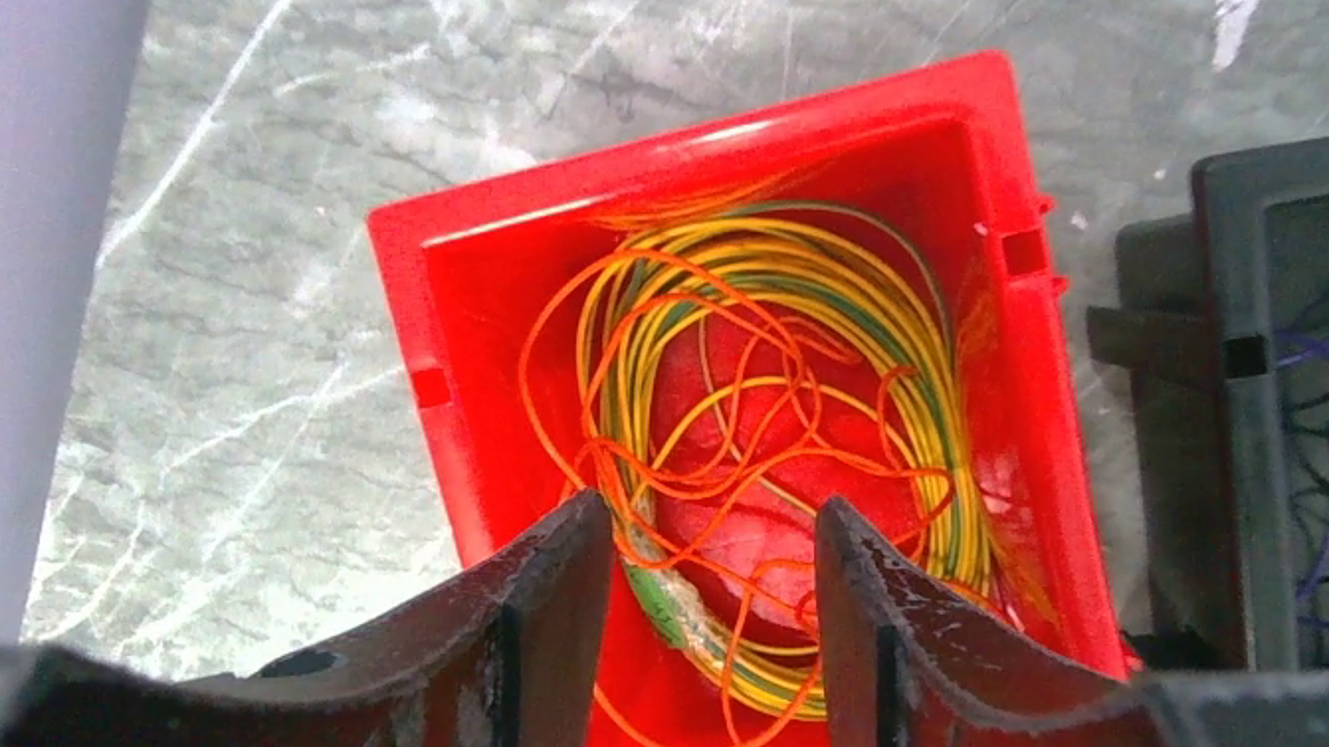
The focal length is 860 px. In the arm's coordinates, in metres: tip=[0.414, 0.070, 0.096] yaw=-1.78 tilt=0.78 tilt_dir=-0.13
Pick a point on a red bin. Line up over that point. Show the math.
Red bin: at (444, 304)
Spot straight below the gripper: (748, 440)
Error right in the picture ≈ -0.053 m
Error up in the picture ≈ 0.035 m
Picture right, in the arm's axes = (cos(yaw), sin(yaw)) = (cos(-1.78), sin(-1.78)) = (-0.208, -0.978)
Picture up, in the arm's axes = (-sin(yaw), cos(yaw)) = (0.978, -0.208)
Move = error right × picture right + error up × picture up = -0.053 × (-0.208, -0.978) + 0.035 × (0.978, -0.208) = (0.045, 0.045) m
Target = tip + move = (0.414, 0.070) + (0.045, 0.045) = (0.459, 0.115) m
Distance to move = √(0.045² + 0.045²) = 0.064 m
Lined up to begin with (within 0.02 m)? 0.064 ≥ 0.02, so no
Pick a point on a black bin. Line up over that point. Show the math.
Black bin: at (1226, 264)
Spot straight below the gripper: (748, 440)
Error right in the picture ≈ 0.087 m
Error up in the picture ≈ 0.043 m
Picture right, in the arm's axes = (cos(yaw), sin(yaw)) = (cos(-1.78), sin(-1.78)) = (-0.208, -0.978)
Picture up, in the arm's axes = (-sin(yaw), cos(yaw)) = (0.978, -0.208)
Move = error right × picture right + error up × picture up = 0.087 × (-0.208, -0.978) + 0.043 × (0.978, -0.208) = (0.024, -0.094) m
Target = tip + move = (0.414, 0.070) + (0.024, -0.094) = (0.438, -0.024) m
Distance to move = √(0.024² + (-0.094)²) = 0.097 m
Lined up to begin with (within 0.02 m)? 0.097 ≥ 0.02, so no
